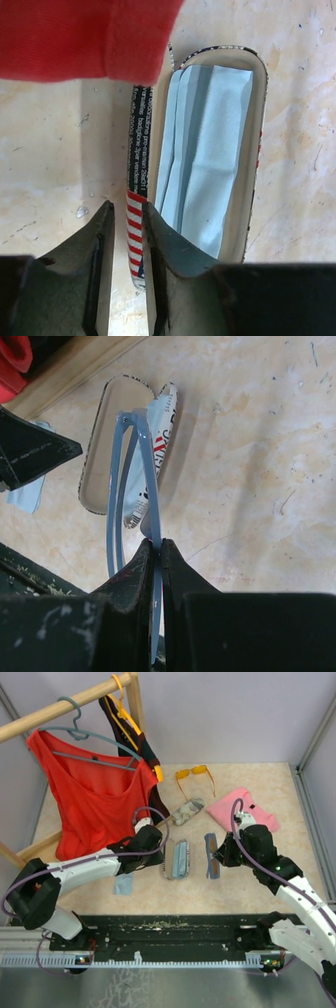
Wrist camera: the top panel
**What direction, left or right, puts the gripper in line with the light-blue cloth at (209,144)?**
Confirmed: right.

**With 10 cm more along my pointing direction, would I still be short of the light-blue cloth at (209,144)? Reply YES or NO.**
NO

